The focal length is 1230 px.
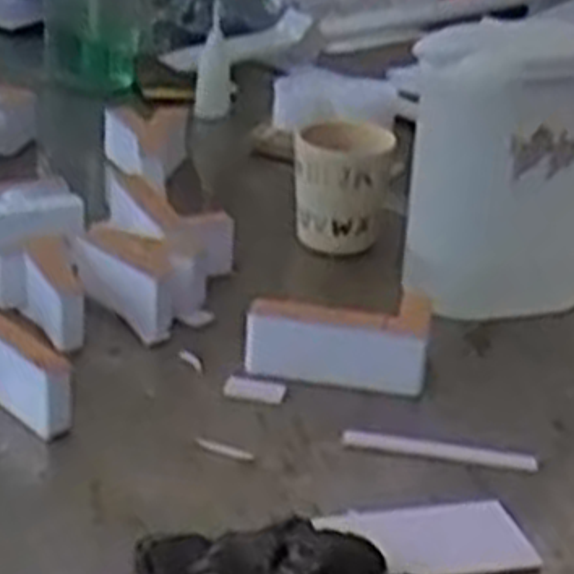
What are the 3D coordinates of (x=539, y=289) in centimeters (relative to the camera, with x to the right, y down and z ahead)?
(17.2, 0.2, 86.0)

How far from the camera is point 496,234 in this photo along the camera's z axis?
81.9 cm

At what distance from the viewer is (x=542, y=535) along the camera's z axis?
0.650 meters

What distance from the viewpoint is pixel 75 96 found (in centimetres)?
125.6

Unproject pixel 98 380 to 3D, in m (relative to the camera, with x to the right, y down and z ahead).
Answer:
(-0.118, 0.058, 0.765)

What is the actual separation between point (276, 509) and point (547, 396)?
22.6cm

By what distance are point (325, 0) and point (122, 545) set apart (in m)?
0.960

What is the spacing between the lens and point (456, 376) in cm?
79.4

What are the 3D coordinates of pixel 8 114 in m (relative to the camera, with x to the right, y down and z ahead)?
(-0.247, -0.153, 1.086)

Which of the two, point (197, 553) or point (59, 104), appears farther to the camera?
point (59, 104)

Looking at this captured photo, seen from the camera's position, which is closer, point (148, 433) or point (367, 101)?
point (148, 433)

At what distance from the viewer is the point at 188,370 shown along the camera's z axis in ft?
2.578

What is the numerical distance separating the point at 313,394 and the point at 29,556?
0.741 feet

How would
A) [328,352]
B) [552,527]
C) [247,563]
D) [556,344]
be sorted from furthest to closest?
[556,344]
[328,352]
[552,527]
[247,563]

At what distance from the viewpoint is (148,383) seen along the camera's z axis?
0.771 metres

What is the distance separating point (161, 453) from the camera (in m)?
0.701

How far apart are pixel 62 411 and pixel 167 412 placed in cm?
7.3

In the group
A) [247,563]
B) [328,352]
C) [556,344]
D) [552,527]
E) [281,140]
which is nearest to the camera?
[247,563]

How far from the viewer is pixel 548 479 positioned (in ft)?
2.309

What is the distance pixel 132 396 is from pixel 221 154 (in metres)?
0.491

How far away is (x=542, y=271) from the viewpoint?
33.56 inches

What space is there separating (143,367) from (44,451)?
11.8cm

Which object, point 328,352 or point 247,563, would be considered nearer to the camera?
point 247,563
